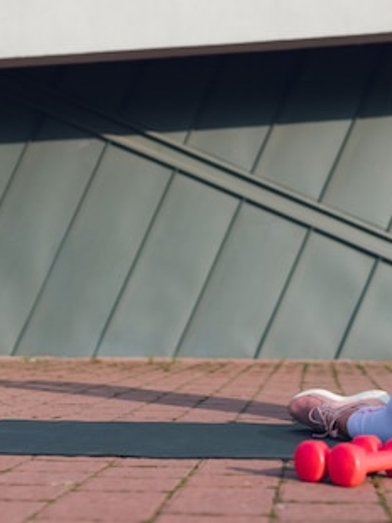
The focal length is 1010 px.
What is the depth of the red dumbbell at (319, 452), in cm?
311.1
